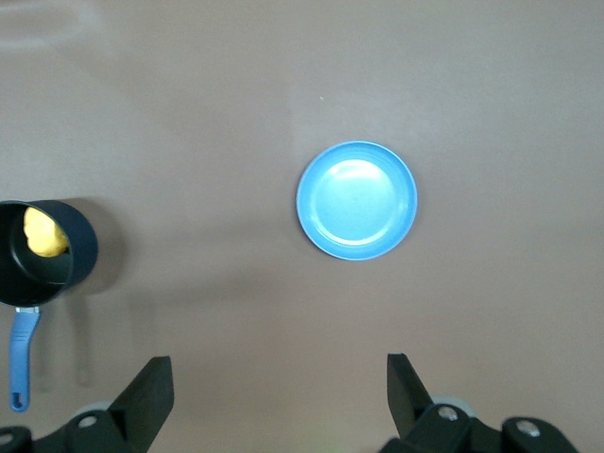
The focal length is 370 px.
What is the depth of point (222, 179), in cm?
62.0
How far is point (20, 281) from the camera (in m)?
0.630
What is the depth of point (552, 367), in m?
0.659
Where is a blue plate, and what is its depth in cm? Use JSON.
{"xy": [357, 192], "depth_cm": 61.1}
